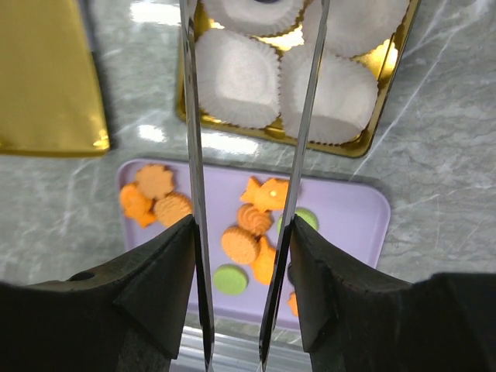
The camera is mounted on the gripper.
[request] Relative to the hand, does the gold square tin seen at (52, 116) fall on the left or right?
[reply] left
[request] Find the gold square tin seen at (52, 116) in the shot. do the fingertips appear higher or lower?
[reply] lower
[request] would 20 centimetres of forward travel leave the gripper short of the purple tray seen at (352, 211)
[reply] no
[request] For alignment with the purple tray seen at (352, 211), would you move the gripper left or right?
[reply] right
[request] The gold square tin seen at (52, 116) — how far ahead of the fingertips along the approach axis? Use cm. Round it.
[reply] 20 centimetres
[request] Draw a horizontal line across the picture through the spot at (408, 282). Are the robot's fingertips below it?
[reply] no
